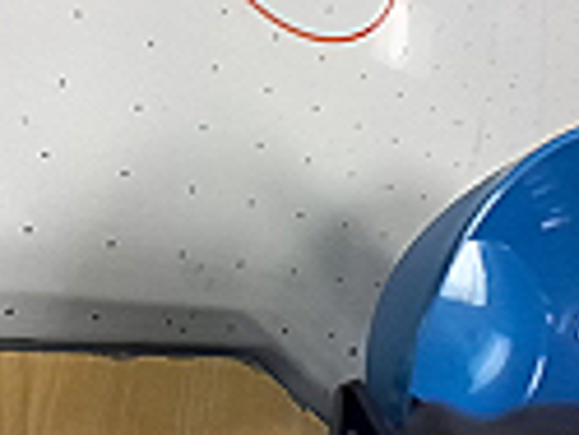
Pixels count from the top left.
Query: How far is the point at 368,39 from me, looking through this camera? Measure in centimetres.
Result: 22.1
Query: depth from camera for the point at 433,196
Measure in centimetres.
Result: 23.7
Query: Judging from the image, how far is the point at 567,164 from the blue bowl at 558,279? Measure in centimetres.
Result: 6.9
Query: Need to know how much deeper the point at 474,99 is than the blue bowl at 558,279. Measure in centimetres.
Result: 7.0
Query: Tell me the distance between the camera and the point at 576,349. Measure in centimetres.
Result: 19.5
